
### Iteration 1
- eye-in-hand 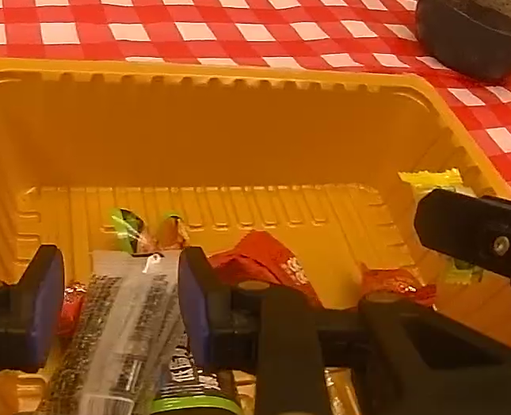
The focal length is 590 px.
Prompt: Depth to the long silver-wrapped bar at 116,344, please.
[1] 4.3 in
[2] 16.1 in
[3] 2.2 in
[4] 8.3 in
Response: 4

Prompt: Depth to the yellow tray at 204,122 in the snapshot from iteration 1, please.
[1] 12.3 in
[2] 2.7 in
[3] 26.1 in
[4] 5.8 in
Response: 1


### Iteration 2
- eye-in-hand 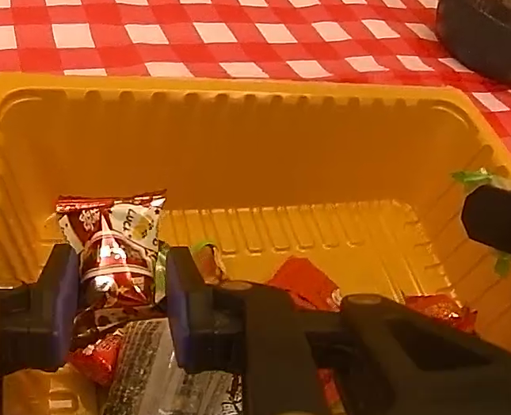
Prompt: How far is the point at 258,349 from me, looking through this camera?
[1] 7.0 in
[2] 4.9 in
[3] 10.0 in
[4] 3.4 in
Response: 4

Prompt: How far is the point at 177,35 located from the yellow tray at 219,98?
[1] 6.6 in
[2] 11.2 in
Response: 1

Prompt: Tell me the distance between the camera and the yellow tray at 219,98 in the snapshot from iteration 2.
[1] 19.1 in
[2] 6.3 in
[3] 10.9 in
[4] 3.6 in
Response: 3

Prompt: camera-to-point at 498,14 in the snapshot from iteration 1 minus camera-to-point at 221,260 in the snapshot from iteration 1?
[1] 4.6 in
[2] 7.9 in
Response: 2

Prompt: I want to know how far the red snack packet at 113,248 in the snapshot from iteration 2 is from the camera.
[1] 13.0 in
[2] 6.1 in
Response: 2

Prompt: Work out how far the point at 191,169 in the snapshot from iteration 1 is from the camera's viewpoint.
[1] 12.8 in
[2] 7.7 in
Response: 1

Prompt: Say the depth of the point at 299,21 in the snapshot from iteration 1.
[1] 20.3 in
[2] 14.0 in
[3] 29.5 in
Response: 1

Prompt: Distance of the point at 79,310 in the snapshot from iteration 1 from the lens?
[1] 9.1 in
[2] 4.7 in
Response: 1

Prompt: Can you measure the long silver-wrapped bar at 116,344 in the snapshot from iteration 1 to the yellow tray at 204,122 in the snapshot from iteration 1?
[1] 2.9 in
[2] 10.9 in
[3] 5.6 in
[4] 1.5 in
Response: 3

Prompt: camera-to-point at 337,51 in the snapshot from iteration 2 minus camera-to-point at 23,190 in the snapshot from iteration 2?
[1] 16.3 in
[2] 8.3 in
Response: 2

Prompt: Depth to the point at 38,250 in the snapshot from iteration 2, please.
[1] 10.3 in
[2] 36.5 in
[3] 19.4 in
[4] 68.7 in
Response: 1

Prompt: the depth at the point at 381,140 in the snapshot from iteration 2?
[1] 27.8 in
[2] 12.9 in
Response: 2

